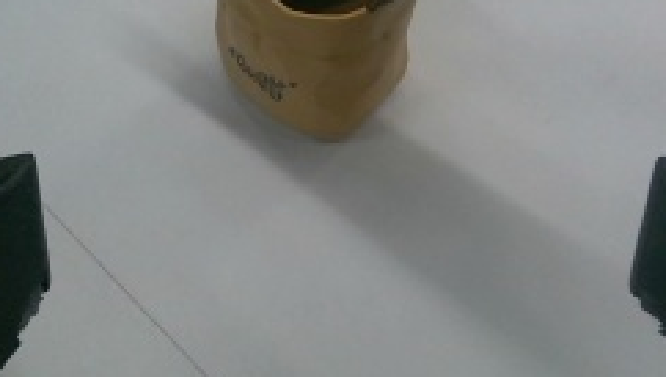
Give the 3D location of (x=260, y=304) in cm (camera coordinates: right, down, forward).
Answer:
(-2.8, 4.4, 23.0)

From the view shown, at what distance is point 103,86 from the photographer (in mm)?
280

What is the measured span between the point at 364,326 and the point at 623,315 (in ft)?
0.309

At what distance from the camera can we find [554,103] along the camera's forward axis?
0.276 metres

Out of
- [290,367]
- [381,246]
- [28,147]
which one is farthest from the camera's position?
[28,147]

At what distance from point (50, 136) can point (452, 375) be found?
0.656 ft

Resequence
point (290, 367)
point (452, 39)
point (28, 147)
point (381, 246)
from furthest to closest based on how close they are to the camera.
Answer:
point (452, 39), point (28, 147), point (381, 246), point (290, 367)

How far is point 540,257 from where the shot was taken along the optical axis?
24.1cm

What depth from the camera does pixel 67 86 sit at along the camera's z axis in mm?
280

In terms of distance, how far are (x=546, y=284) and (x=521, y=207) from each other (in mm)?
32

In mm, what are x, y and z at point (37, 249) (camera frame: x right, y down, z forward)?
(-43, 9, 85)

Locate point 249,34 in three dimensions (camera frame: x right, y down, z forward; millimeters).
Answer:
(-32, -59, 223)

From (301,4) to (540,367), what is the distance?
0.533 feet

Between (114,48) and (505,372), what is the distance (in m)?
0.230

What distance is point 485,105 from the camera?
0.275 metres

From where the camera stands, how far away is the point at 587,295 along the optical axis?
0.233 meters

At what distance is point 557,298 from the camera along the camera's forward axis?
0.233 m

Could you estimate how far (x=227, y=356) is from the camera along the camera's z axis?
22.0 cm

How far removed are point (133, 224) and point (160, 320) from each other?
44mm

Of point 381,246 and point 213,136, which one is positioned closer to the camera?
point 381,246

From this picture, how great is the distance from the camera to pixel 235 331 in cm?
22.4

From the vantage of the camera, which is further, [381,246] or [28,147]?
[28,147]

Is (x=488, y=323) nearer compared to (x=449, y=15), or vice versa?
(x=488, y=323)
